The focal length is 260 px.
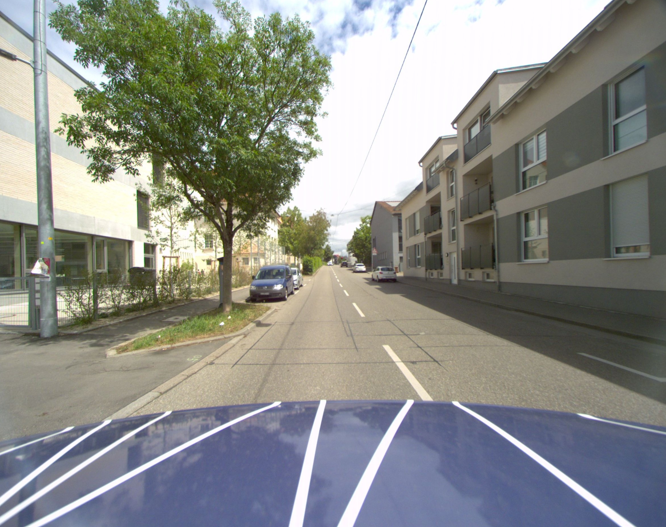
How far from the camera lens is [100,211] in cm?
1425

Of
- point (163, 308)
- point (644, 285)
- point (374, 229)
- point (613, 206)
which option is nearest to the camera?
point (644, 285)

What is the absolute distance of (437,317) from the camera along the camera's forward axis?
27.5 ft

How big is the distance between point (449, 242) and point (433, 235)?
2540 millimetres

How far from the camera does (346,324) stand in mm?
7548

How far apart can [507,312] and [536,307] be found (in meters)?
1.03

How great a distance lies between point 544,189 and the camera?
985 cm

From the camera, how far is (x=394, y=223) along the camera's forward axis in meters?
39.8

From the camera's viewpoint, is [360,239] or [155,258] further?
[360,239]

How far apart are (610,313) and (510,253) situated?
441 cm

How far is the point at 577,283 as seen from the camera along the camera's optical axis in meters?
8.59

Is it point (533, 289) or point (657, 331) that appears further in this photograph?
point (533, 289)

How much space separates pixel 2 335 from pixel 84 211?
9.63m

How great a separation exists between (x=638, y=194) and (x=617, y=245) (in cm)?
138

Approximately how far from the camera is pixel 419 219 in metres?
23.3

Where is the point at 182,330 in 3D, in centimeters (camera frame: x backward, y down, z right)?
(-671, 179, -405)

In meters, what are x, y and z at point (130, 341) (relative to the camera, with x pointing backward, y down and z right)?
(-5.85, 1.84, -4.78)

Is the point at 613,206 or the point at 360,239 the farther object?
the point at 360,239

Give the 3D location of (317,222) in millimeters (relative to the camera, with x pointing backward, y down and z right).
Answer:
(-38353, -5954, -2288)

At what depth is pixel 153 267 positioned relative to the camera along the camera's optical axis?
18.9 m

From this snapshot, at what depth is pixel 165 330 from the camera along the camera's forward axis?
686 cm

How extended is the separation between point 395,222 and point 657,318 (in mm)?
34034

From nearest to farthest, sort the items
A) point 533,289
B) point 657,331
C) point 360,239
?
point 657,331
point 533,289
point 360,239
